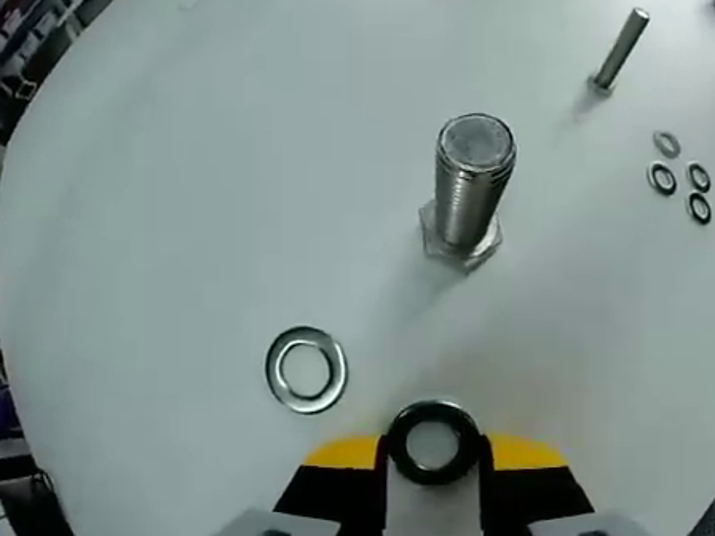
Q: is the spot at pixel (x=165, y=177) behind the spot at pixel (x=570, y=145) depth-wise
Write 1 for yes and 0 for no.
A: 1
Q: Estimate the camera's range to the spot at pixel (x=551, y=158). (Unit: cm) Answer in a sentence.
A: The depth is 13.2 cm.
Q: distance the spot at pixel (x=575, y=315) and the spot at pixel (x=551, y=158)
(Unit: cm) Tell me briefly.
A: Best guess: 7.3 cm.
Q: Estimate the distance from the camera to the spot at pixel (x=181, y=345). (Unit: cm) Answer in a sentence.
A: It's about 15.1 cm away.
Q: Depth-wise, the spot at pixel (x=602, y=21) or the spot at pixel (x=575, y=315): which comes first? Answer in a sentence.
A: The closer one is the spot at pixel (x=575, y=315).
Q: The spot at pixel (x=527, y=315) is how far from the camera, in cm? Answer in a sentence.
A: The spot at pixel (x=527, y=315) sits about 12.0 cm away.
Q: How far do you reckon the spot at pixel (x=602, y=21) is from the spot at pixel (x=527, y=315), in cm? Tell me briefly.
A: Best guess: 22.9 cm.
